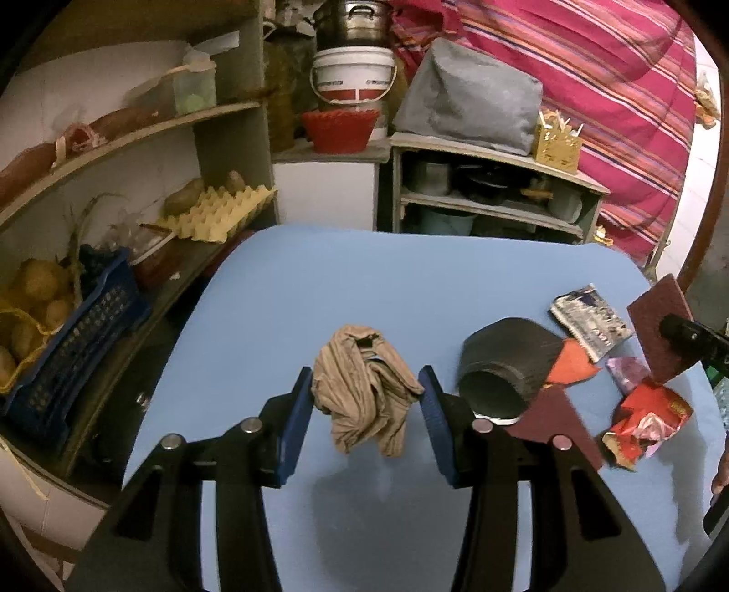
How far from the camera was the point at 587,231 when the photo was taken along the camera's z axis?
749 millimetres

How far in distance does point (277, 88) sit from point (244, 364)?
2.312ft

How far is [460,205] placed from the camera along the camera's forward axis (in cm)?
86.1

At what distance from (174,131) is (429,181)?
82.8 cm

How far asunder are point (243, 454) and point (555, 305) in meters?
0.316

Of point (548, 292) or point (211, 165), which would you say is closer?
point (548, 292)

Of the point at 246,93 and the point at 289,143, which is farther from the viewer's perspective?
the point at 289,143

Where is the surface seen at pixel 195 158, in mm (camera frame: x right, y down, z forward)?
(-531, -442, 681)

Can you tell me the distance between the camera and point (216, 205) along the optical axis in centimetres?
64.2

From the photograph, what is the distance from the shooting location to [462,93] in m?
0.664

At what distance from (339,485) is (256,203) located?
2.204 ft

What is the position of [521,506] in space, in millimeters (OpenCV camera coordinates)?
(108, 143, 131)

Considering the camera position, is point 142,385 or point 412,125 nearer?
point 142,385

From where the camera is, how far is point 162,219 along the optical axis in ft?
1.945

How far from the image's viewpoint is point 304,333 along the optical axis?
254 millimetres

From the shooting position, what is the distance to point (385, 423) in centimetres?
10.0

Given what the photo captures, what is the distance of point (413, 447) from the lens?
0.571 ft
